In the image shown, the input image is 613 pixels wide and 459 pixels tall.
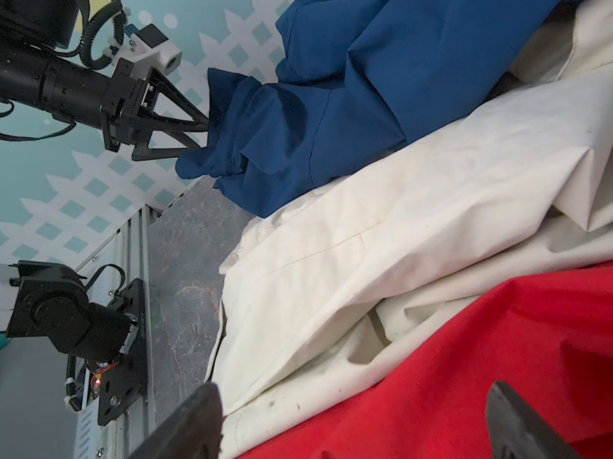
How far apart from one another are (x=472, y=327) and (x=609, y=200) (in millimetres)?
92

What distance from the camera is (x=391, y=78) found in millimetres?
261

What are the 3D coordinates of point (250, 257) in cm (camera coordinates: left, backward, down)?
(5.3, -35.4, 2.6)

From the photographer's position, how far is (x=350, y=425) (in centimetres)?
17.0

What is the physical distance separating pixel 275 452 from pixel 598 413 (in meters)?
0.204

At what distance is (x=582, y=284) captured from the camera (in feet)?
0.415

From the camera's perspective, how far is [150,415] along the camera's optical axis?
428 millimetres

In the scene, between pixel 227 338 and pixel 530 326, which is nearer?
pixel 530 326

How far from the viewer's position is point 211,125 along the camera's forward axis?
0.500 metres

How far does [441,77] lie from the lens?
0.219 m

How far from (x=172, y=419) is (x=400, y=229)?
0.140 meters

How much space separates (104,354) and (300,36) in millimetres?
457

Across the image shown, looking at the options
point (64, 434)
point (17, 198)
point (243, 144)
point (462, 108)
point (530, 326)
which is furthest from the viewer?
point (17, 198)

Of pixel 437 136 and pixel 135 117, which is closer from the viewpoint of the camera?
pixel 437 136

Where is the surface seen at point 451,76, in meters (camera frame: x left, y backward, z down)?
(-0.099, -0.215, -0.097)

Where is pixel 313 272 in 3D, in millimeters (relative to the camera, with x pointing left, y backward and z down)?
(-8, -289, 33)

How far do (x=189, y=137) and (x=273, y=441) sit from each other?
364 mm

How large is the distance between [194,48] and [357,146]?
458mm

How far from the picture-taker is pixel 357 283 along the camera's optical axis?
20.2 cm

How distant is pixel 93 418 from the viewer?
1.588 ft

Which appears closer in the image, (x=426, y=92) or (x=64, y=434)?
(x=426, y=92)

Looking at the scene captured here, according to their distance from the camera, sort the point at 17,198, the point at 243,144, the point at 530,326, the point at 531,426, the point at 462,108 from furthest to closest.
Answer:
the point at 17,198, the point at 243,144, the point at 462,108, the point at 530,326, the point at 531,426

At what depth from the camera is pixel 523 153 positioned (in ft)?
0.516
